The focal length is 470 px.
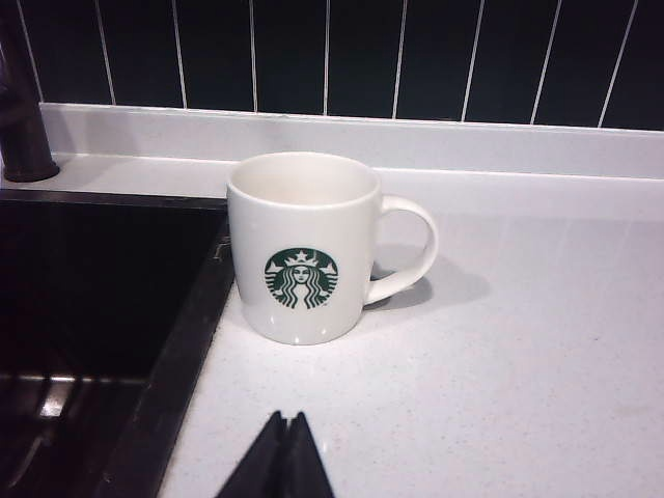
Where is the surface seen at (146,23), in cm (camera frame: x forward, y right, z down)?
(48.6, -19.6, -23.0)

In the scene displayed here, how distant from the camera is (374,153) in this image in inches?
21.09

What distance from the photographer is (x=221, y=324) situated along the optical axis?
0.287m

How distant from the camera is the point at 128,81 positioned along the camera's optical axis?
515 millimetres

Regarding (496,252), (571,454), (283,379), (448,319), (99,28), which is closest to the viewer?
(571,454)

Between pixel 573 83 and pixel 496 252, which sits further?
pixel 573 83

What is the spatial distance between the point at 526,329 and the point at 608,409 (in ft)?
0.220

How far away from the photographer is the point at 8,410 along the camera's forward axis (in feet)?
1.455

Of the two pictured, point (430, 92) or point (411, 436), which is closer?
point (411, 436)

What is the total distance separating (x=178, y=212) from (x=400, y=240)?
0.197 metres

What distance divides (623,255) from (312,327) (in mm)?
283

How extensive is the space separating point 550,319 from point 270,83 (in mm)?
372

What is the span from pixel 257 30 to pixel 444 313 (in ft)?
1.173

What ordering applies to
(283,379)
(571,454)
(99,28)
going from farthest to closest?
(99,28) > (283,379) > (571,454)

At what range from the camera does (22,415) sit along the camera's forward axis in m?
0.440

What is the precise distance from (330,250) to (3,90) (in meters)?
0.379

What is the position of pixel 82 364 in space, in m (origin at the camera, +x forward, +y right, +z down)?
(0.491, -0.264, 0.121)

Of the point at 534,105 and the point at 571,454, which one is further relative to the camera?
the point at 534,105

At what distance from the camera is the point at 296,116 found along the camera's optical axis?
1.728 ft

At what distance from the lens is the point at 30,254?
1.428 ft

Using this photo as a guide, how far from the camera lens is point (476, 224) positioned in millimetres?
432

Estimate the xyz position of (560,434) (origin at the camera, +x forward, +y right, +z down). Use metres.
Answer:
(0.227, 0.107, 0.090)

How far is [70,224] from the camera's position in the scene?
423 millimetres
